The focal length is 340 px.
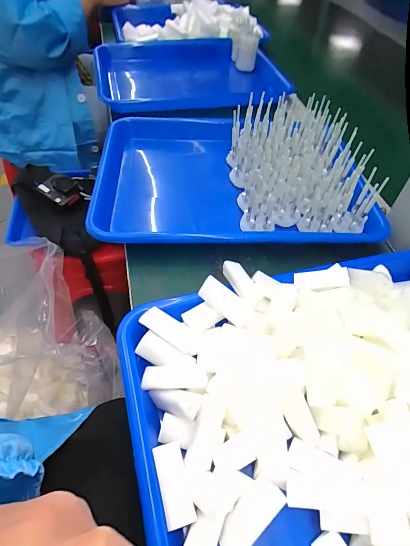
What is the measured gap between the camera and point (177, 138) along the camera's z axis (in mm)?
508

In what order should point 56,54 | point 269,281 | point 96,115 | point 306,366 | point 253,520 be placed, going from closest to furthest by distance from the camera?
point 253,520
point 306,366
point 269,281
point 56,54
point 96,115

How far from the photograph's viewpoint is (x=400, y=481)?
0.209 meters

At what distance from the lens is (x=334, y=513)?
0.205 meters

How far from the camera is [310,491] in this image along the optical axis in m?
0.214

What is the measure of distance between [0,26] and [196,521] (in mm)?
891

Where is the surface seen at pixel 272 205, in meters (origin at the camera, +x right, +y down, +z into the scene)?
(0.079, -0.080, 0.401)

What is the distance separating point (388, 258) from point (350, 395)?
16.8cm

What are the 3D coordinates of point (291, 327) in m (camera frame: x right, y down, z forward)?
(0.067, 0.042, 0.262)

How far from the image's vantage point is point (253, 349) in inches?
10.15

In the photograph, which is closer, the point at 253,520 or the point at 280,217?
the point at 253,520

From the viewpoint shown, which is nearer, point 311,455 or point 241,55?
point 311,455

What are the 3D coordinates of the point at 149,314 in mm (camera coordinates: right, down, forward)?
(-45, 34, 276)

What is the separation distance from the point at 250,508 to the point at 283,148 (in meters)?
0.400

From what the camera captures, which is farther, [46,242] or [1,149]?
[1,149]

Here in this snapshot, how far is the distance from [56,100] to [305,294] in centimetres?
85.0

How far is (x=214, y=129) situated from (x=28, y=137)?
2.010ft

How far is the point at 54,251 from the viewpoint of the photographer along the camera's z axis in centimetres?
63.8

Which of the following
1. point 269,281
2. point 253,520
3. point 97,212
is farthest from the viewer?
point 97,212

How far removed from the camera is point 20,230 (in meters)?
0.701

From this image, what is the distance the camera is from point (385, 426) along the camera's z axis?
0.222 metres

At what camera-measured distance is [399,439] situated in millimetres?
217

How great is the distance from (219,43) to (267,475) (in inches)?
31.63
